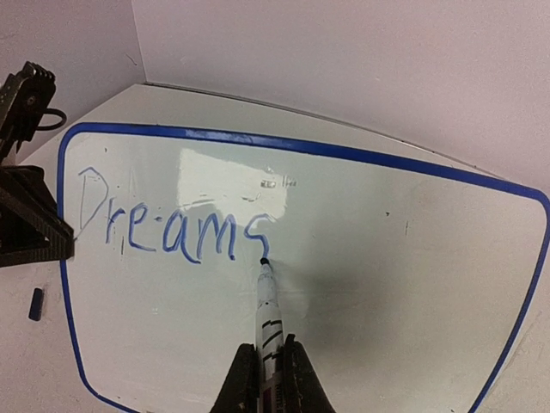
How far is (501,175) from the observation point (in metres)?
0.442

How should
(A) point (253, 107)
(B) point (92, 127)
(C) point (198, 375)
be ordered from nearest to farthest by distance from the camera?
(B) point (92, 127) → (C) point (198, 375) → (A) point (253, 107)

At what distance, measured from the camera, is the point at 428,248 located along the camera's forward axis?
0.417ft

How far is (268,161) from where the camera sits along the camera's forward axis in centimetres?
12.9

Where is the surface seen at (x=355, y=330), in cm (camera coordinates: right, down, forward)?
(4.5, 6.4, 14.1)

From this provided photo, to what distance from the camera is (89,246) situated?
15.3cm

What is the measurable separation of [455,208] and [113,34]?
2.648ft

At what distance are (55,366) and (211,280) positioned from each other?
0.805 ft

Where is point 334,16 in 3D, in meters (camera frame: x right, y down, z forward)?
(0.114, -0.326, 0.427)

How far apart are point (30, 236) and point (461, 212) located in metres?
0.264

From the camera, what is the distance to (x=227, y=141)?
130 millimetres

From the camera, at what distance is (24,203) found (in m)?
0.143

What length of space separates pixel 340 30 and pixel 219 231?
1.514 ft

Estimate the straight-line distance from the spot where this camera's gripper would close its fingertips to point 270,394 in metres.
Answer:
0.029

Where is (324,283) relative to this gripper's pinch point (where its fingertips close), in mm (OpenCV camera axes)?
(25, -15, 43)

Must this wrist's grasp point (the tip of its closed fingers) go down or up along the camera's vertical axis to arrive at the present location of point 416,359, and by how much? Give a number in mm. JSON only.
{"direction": "down", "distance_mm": 35}

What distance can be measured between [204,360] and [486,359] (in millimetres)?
177

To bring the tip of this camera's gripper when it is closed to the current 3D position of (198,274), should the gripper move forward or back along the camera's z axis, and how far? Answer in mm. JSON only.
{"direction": "forward", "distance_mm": 51}

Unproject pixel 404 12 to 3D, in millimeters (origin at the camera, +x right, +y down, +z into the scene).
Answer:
(214, -307, 363)

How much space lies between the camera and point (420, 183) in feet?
0.398

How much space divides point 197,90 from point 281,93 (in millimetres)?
228

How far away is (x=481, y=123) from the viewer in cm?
41.1

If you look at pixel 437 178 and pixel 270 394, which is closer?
pixel 270 394

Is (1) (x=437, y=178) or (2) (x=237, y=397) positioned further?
(1) (x=437, y=178)

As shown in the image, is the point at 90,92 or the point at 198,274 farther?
the point at 90,92

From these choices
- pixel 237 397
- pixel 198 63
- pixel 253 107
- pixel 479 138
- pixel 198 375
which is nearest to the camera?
pixel 237 397

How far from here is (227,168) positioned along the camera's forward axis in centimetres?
13.2
